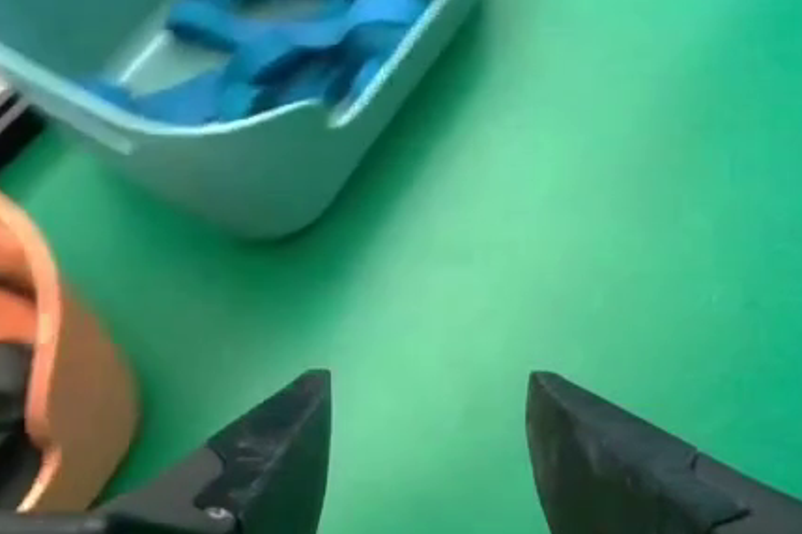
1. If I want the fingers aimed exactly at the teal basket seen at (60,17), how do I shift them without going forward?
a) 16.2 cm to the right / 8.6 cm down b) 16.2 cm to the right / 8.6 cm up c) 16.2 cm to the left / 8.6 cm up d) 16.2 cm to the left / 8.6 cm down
c) 16.2 cm to the left / 8.6 cm up
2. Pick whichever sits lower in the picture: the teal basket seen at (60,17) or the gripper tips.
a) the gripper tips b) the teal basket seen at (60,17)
a) the gripper tips
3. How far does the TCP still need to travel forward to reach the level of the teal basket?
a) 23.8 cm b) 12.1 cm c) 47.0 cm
a) 23.8 cm
